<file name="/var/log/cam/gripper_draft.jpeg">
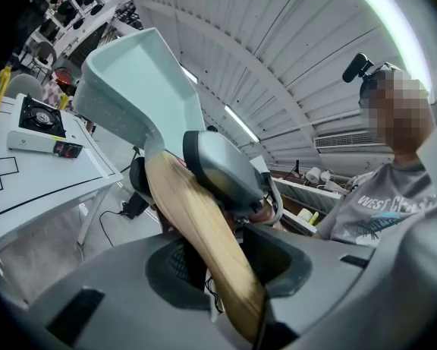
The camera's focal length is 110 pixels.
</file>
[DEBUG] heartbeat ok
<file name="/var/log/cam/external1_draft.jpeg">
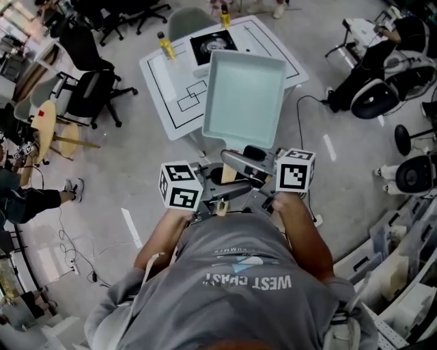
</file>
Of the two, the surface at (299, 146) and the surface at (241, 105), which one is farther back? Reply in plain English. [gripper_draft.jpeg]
Between the surface at (299, 146) and the surface at (241, 105), the object deeper in the scene is the surface at (241, 105).
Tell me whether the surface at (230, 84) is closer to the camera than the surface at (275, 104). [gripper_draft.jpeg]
nope
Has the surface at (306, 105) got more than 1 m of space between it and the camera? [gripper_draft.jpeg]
yep
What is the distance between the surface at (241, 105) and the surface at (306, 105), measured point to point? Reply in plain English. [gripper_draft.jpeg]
The distance of the surface at (241, 105) from the surface at (306, 105) is about 1.81 m.
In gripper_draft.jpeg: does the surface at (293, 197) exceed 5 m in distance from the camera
nope
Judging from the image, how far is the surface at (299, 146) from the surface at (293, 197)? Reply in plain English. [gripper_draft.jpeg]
From the surface at (299, 146) to the surface at (293, 197) it is 1.25 m.
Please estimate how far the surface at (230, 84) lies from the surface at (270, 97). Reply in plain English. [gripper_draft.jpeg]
The Euclidean distance from the surface at (230, 84) to the surface at (270, 97) measures 1.16 m.
